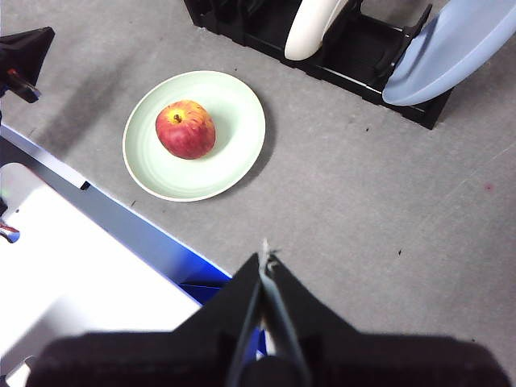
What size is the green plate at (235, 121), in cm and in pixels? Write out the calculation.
Physical size ≈ 19.5 cm
Opposite edges: (123, 136), (264, 136)
Size in the image = 264 − 123 = 141 px
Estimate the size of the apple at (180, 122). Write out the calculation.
Physical size ≈ 7.6 cm
Opposite edges: (168, 105), (204, 154)
Size in the image = √((204 − 168)² + (154 − 105)²) = 61 px
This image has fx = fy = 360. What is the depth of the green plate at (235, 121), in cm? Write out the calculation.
Distance = focal length × physical size ÷ size in the image = 360 × 19.5 ÷ 141 = 49.8 cm
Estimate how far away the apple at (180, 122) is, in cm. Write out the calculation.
Distance = focal length × physical size ÷ size in the image = 360 × 7.6 ÷ 61 = 44.9 cm
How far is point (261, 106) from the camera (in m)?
0.488
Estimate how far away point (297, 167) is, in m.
0.479
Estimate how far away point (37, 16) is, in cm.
65.0
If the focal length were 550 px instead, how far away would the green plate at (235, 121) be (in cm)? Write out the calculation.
Distance = focal length × physical size ÷ size in the image = 550 × 19.5 ÷ 141 = 76.1 cm
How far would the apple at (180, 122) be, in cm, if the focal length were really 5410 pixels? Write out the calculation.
Distance = focal length × physical size ÷ size in the image = 5410 × 7.6 ÷ 61 = 674.0 cm
